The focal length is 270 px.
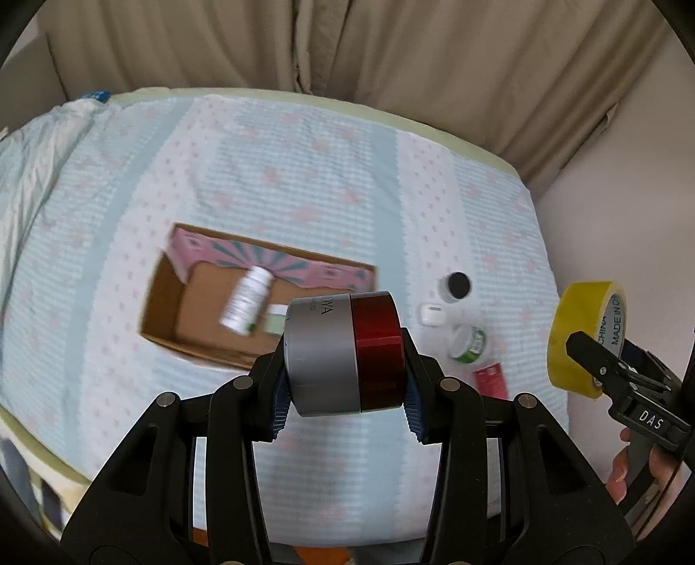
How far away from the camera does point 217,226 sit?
0.446 metres

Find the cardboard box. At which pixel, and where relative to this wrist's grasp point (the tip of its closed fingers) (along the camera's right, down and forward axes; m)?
[209, 322], offset (-0.220, 0.048, 0.249)

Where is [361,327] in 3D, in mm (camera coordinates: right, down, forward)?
(5, 20, 93)

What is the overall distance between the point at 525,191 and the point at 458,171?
29.3 centimetres

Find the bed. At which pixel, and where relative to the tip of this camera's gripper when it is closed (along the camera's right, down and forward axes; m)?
(304, 174), offset (-0.089, -0.237, 0.402)

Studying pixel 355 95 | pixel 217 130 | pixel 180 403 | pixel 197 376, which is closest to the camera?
pixel 180 403

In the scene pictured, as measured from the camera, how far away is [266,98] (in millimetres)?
622

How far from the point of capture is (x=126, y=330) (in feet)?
1.097

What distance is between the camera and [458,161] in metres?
0.662

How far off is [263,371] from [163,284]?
35.0cm

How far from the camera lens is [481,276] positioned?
0.522 metres

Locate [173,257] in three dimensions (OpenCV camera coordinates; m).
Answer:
(-0.268, -0.020, 0.349)

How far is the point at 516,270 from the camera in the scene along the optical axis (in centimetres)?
55.2

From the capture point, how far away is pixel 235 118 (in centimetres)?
56.4

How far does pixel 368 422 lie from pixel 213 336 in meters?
0.279

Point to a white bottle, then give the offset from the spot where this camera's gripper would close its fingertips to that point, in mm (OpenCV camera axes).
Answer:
(246,302), offset (-150, 13, 246)

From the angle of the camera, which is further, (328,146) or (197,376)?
(328,146)

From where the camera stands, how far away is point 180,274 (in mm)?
376

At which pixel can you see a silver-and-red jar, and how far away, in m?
(343, 354), 0.088 m

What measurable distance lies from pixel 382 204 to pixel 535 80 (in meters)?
0.622
